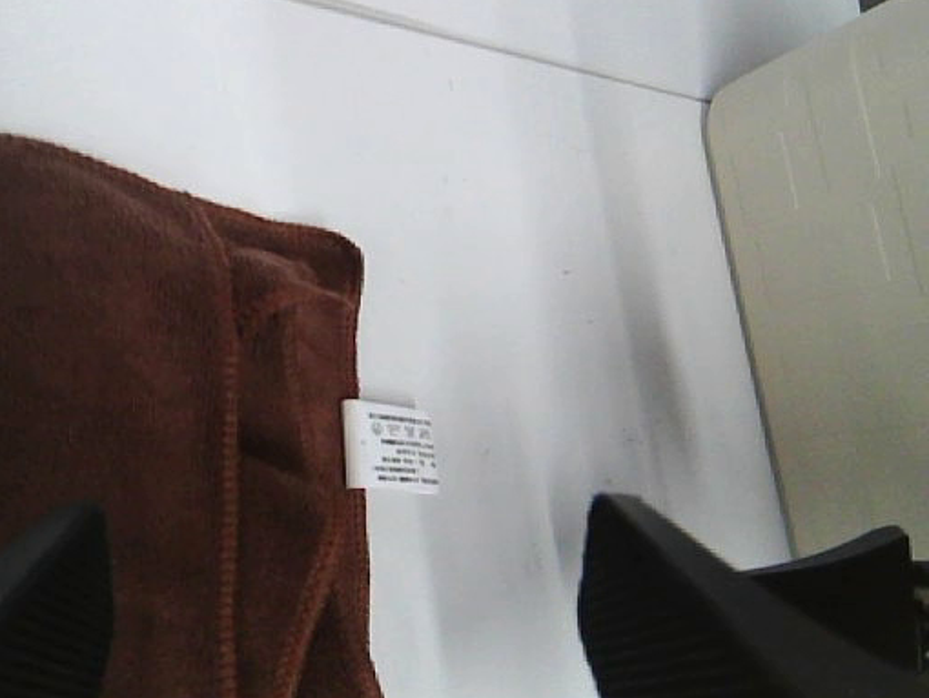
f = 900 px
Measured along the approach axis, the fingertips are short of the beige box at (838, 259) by 9.9 inches.
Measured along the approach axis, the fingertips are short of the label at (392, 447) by 5.1 inches.
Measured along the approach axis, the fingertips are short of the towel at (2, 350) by 3.2 inches.
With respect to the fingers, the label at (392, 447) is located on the right.
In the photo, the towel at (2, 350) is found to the left of the gripper.
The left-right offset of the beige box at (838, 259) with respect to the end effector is 8.1 inches to the right.
